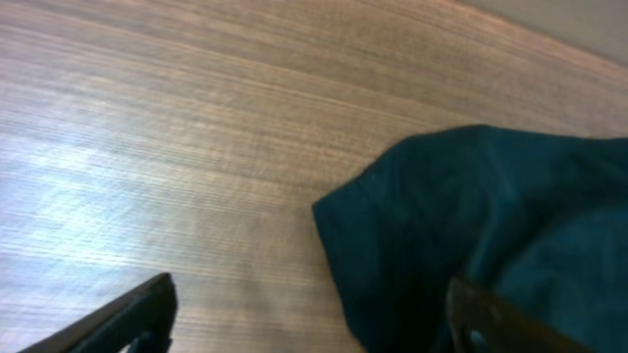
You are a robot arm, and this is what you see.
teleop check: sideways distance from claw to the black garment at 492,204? 12 cm to the right
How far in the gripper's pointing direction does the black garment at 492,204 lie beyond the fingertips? 11 cm
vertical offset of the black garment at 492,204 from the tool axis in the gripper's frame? 4 cm down
